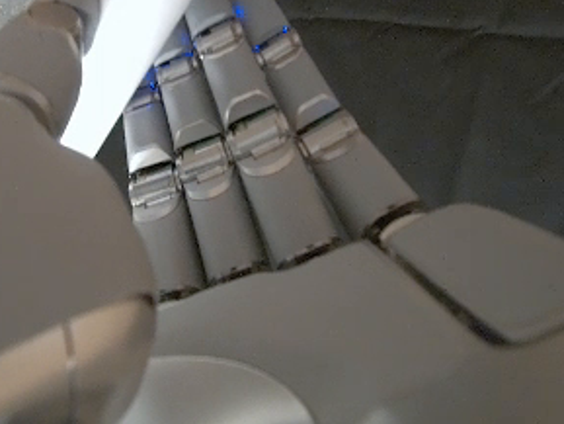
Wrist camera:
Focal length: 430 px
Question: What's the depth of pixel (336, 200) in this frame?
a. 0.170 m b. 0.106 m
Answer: b

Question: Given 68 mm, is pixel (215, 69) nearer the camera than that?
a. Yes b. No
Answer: b

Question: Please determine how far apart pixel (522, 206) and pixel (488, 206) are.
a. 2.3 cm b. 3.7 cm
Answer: a

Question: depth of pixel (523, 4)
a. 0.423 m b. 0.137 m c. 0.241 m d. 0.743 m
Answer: a

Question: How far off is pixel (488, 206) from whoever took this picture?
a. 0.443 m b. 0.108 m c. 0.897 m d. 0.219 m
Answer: a

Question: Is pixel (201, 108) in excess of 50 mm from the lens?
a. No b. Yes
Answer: b

